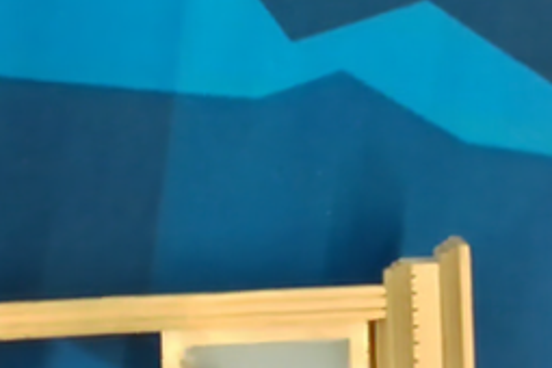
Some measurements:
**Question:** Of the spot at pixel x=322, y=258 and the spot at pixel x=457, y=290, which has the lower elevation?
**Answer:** spot at pixel x=322, y=258

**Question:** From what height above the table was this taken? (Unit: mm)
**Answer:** 274

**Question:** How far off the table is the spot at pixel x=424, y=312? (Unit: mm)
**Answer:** 20

